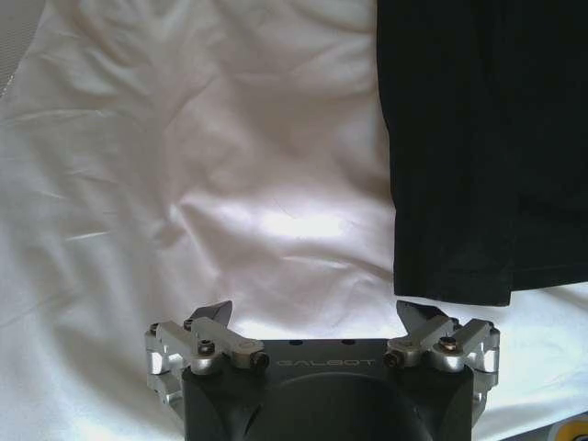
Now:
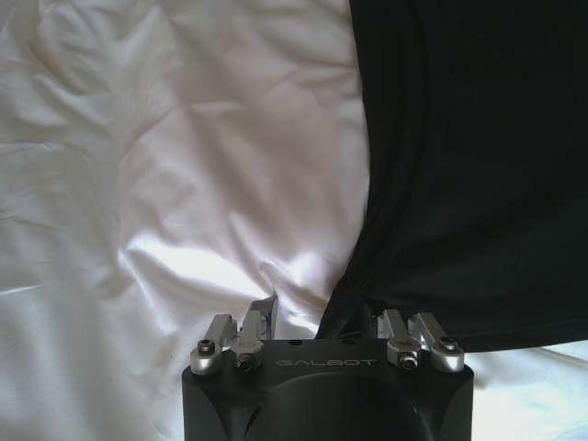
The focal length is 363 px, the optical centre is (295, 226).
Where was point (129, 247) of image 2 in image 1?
[181, 201]
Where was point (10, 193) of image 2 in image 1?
[74, 154]
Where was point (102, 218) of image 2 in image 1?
[154, 177]
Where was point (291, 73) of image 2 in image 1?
[325, 44]
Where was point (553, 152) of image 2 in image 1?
[571, 112]
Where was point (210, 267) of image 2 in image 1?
[256, 218]
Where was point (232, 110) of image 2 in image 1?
[271, 78]
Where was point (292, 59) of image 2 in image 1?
[326, 30]
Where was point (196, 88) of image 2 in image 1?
[236, 58]
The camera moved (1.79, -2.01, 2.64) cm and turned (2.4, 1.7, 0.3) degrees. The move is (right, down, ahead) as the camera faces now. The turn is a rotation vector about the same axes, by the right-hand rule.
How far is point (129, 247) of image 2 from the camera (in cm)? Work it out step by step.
In image 1: (181, 201)
Lens distortion: small
Without the rotation = (181, 201) rotated by (-2.4, -1.7, -0.3) degrees = (169, 217)
Parallax in x = 169 - 129 = 40 px
Pixels from centre = 169 - 295 = -126 px
Depth = (focal length * move right - pixels from centre * move ahead) / parallax = (363 * 1.79 - (-126) * 2.64) / 40 = (649.77 - (-332.64)) / 40 = 982.41 / 40 = 24.6 cm
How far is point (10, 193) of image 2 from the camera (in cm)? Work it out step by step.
In image 1: (74, 154)
Lens distortion: small
Without the rotation = (74, 154) rotated by (-2.4, -1.7, -0.3) degrees = (60, 170)
Parallax in x = 60 - 10 = 50 px
Pixels from centre = 60 - 295 = -235 px
Depth = (focal length * move right - pixels from centre * move ahead) / parallax = (363 * 1.79 - (-235) * 2.64) / 50 = (649.77 - (-620.4)) / 50 = 1270.17 / 50 = 25.4 cm
